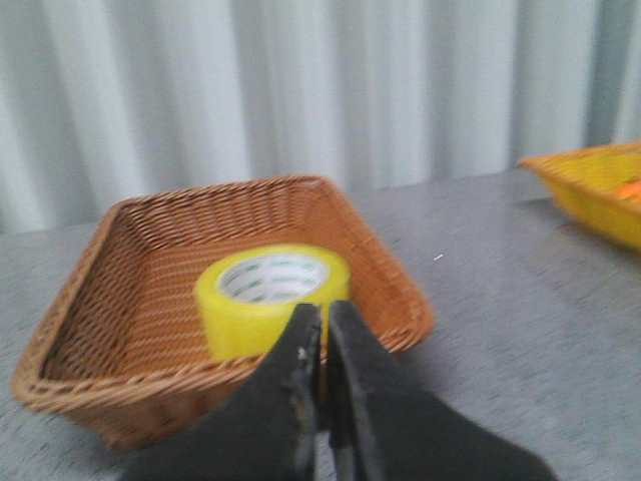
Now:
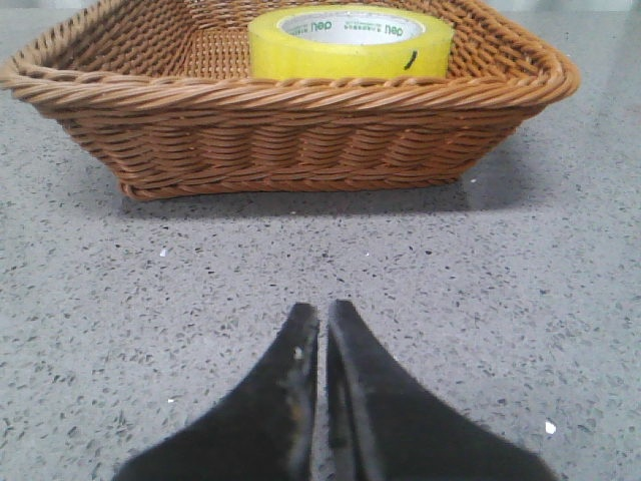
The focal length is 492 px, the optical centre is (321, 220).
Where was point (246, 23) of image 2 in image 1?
[194, 238]
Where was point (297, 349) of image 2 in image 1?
on the gripper
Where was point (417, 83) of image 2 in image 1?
hidden
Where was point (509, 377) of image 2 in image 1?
out of view
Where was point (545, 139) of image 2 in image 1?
[435, 330]
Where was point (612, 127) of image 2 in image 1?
[485, 309]
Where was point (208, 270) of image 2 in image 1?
out of view
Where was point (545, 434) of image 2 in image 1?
out of view
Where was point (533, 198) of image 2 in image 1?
hidden
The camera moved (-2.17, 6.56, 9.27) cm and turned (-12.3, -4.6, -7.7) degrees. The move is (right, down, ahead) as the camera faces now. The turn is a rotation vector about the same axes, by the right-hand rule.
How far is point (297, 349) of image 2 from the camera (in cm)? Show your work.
Same point in image 1: it moves with the camera, so can't triangulate
Estimated depth: about 8.7 cm
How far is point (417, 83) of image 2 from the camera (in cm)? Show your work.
Same point in image 1: hidden, so can't triangulate
Estimated depth: about 19.4 cm
